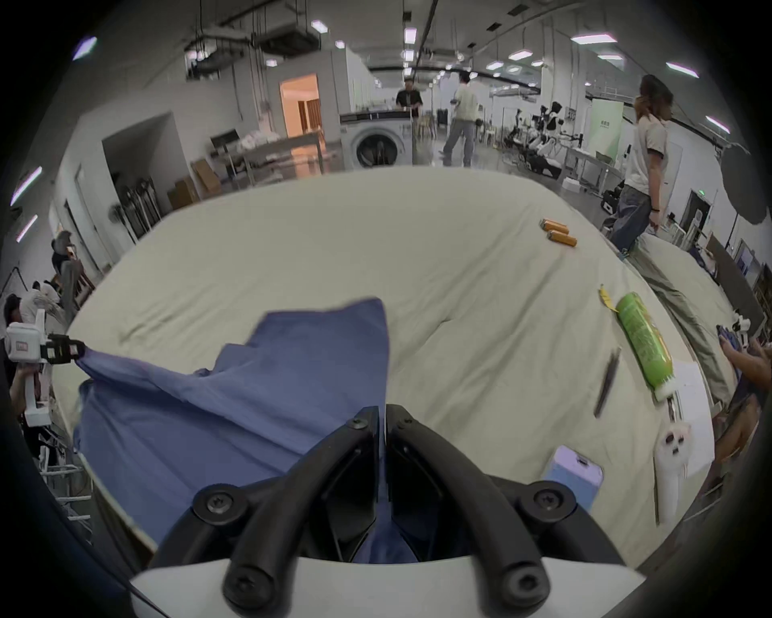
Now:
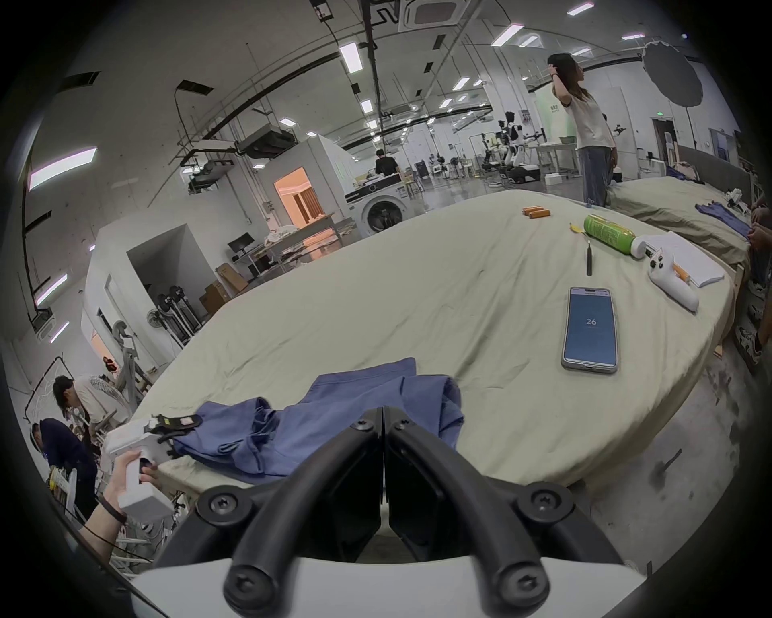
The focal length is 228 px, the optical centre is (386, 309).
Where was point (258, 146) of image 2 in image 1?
[275, 44]
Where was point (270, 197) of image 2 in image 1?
[271, 97]
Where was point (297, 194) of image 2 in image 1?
[302, 102]
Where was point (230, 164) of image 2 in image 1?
[239, 55]
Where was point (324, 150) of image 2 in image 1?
[345, 64]
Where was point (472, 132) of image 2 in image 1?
[508, 104]
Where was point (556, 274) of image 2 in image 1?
[555, 391]
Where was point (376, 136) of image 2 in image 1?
[408, 69]
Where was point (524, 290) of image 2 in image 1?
[493, 410]
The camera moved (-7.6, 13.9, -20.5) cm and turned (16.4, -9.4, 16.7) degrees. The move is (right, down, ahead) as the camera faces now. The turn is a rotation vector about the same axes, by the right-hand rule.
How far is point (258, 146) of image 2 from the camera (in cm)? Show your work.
Same point in image 1: (275, 44)
Lens distortion: too large to triangulate
Depth ~ 439.4 cm
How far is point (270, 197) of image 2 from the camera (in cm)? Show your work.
Same point in image 1: (271, 97)
Lens distortion: too large to triangulate
Depth ~ 626.0 cm
